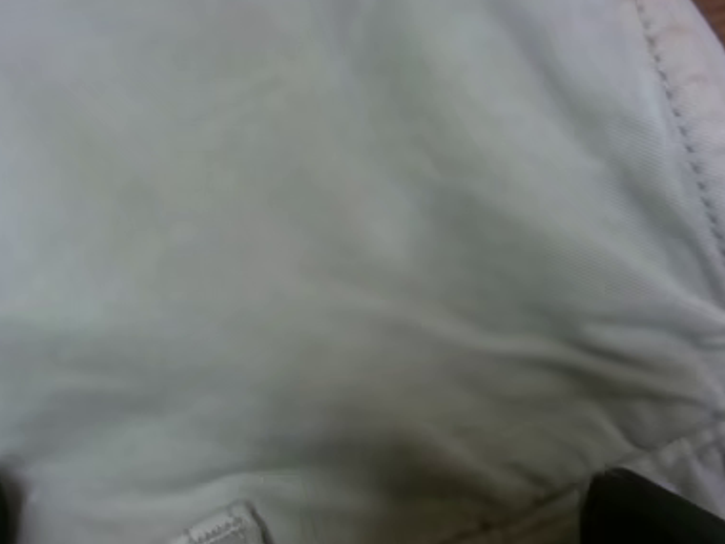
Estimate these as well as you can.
* **the surface at (638, 323) / the surface at (535, 495) distance:** 32 mm
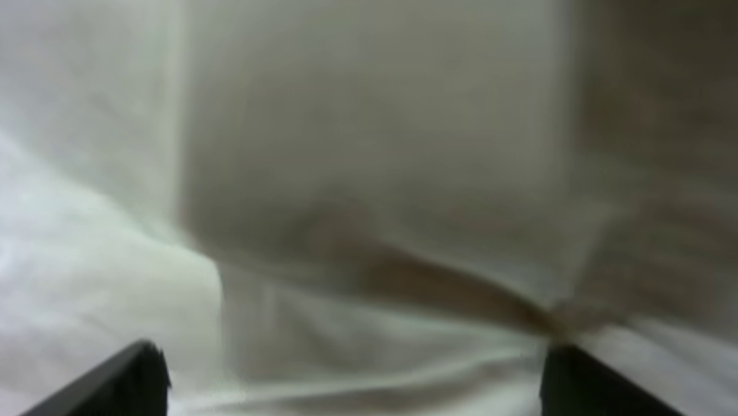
* **the surface at (590, 76) / the surface at (434, 51) distance:** 21 mm
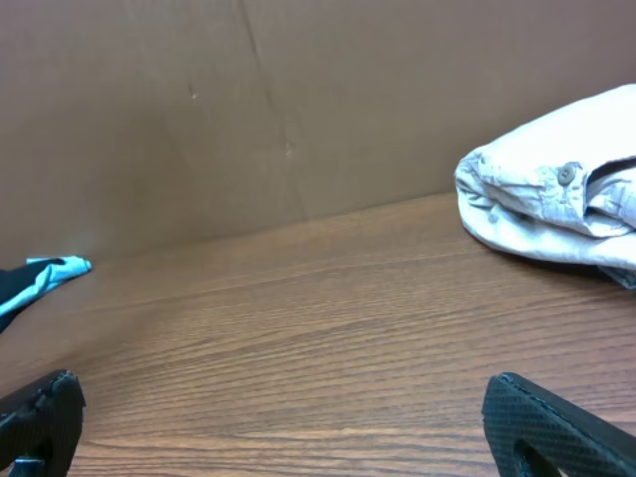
* **the surface at (151, 407) / the surface at (127, 371) distance:** 75 mm
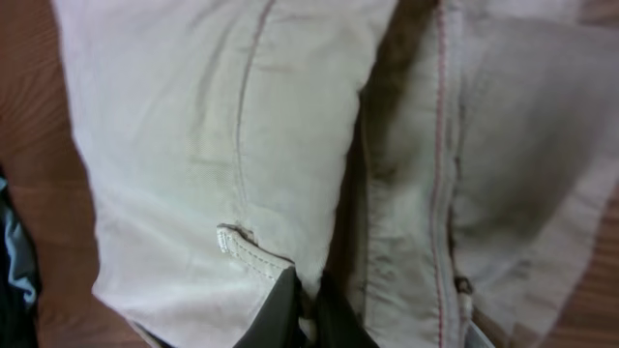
* **the surface at (528, 270) / the surface at (595, 224) distance:** 37 mm
